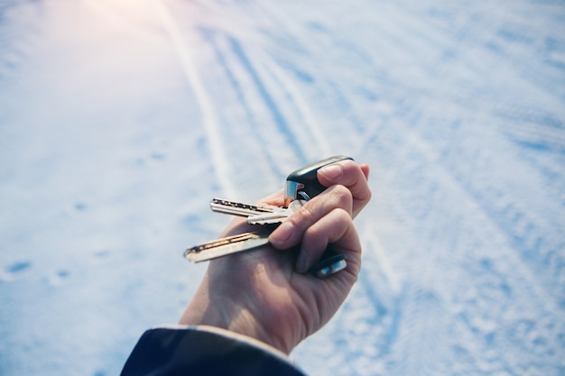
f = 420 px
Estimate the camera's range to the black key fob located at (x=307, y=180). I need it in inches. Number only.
10
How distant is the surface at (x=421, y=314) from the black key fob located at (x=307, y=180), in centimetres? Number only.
16
